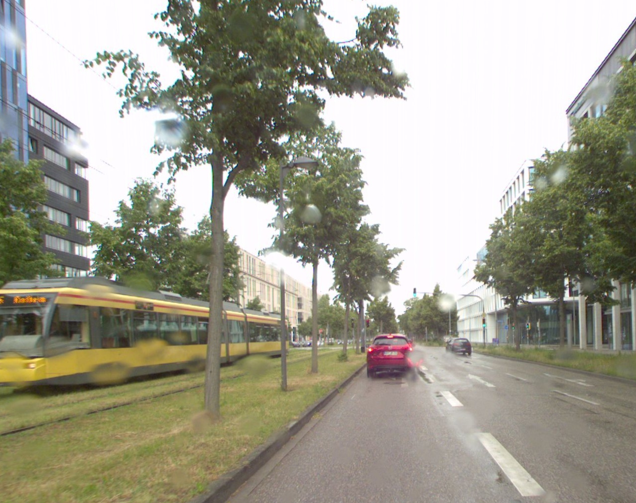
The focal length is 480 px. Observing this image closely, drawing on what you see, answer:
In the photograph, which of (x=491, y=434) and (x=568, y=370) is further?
(x=568, y=370)

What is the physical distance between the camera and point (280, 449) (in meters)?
6.45

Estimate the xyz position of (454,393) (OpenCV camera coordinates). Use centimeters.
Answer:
(368, 371, 1214)

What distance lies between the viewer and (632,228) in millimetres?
17389

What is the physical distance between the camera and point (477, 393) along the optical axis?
1192cm

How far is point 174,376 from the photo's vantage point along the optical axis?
65.1ft

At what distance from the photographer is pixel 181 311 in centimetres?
2104

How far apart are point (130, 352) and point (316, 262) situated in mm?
6845

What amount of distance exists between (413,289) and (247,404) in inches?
1505

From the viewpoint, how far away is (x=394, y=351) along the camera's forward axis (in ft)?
55.6

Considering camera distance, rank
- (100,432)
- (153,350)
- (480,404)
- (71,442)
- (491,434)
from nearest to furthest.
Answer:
(491,434)
(71,442)
(100,432)
(480,404)
(153,350)

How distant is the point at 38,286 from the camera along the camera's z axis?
1604 centimetres

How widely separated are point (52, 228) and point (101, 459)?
1732cm

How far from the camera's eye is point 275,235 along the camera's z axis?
15.7 m

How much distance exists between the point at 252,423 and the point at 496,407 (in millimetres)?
5063

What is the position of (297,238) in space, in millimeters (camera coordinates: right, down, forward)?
(-516, -336, 15154)

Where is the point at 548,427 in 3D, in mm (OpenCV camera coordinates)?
(3733, 2763, 7010)

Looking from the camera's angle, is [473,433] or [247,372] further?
[247,372]

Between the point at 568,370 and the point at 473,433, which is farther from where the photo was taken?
the point at 568,370

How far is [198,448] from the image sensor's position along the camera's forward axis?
5929 mm

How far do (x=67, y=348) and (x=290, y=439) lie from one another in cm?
996

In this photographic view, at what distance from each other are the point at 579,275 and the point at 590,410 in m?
19.0

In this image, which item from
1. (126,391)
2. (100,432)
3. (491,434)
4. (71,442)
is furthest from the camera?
(126,391)
